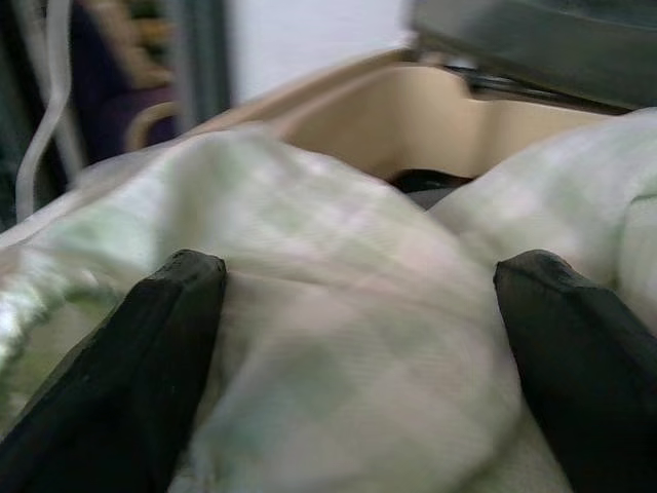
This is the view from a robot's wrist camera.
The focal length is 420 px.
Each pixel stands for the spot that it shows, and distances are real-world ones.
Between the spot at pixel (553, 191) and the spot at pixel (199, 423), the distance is 10 cm.
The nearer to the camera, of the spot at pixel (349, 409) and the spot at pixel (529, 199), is the spot at pixel (349, 409).
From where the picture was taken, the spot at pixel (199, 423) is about 7 cm away.
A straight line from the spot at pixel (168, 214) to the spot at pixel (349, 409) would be 7 cm long.
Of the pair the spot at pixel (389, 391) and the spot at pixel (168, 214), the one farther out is the spot at pixel (168, 214).
